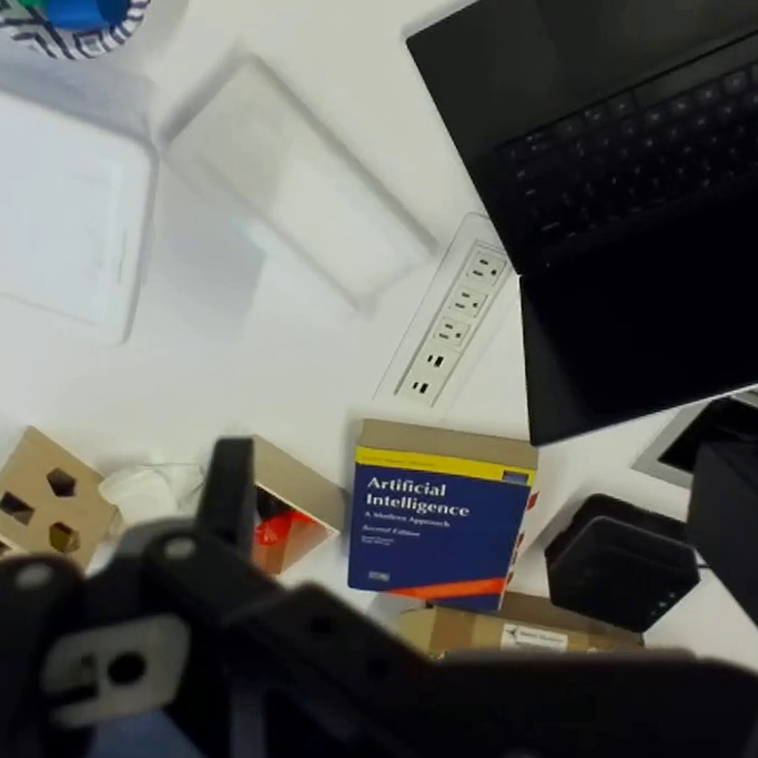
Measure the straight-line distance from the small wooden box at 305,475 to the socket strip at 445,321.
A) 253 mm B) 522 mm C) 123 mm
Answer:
A) 253 mm
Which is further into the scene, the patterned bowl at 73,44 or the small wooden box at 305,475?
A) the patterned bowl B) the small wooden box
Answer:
B) the small wooden box
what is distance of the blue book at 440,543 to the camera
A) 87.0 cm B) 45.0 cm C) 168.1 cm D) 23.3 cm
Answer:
A) 87.0 cm
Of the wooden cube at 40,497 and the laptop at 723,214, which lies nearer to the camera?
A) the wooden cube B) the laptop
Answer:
B) the laptop
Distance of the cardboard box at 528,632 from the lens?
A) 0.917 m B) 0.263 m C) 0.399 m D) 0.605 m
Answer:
A) 0.917 m
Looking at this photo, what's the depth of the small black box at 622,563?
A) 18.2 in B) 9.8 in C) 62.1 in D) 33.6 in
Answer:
D) 33.6 in
